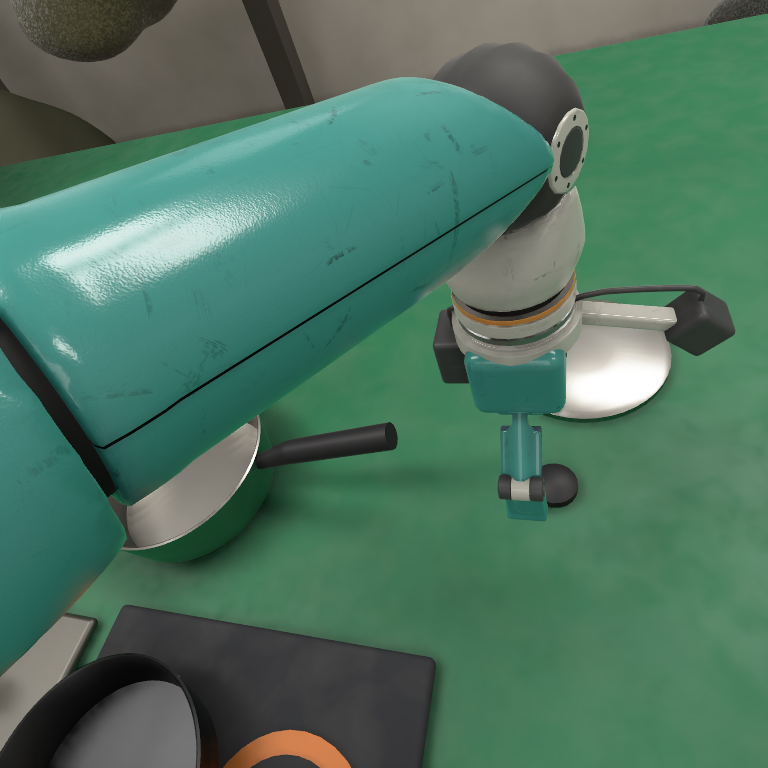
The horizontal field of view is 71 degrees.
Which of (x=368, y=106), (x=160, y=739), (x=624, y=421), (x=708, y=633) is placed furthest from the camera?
(x=624, y=421)

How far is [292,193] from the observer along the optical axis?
130 mm

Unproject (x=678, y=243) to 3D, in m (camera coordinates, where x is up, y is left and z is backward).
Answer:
(0.149, -0.313, -0.575)

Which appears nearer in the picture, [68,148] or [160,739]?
[160,739]

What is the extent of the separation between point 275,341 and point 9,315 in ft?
0.170

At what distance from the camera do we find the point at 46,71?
3.042 meters

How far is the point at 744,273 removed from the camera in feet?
1.725

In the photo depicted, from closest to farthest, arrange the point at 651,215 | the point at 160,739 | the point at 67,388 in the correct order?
the point at 67,388 < the point at 160,739 < the point at 651,215

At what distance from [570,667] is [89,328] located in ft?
1.213

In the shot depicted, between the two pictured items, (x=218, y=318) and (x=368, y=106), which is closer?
(x=218, y=318)

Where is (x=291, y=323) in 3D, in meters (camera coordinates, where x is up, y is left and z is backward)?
(0.014, 0.022, -0.130)

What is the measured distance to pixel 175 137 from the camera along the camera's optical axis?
1191 mm

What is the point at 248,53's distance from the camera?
2.728m

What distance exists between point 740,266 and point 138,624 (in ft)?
2.111

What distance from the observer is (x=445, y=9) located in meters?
2.397

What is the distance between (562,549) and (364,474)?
182 mm

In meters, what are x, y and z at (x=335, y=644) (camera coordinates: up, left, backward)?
(-0.191, 0.036, -0.398)

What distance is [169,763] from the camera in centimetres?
37.2

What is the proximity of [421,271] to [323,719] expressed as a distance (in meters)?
0.337

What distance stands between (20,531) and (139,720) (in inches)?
15.42

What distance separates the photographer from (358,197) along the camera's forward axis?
0.457 feet

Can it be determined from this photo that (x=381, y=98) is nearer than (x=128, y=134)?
Yes

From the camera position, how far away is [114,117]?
10.440 feet
